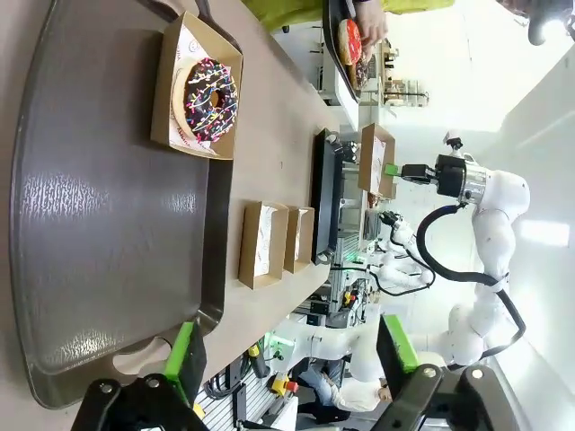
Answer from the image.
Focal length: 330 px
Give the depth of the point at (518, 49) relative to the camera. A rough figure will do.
About 326 cm.
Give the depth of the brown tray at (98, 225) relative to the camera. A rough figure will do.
About 25 cm.
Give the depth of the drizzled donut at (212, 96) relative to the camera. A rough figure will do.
About 35 cm.
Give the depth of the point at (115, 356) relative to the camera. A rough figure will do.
About 27 cm.
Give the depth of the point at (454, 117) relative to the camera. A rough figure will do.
About 403 cm.
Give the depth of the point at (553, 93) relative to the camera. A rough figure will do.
About 226 cm.
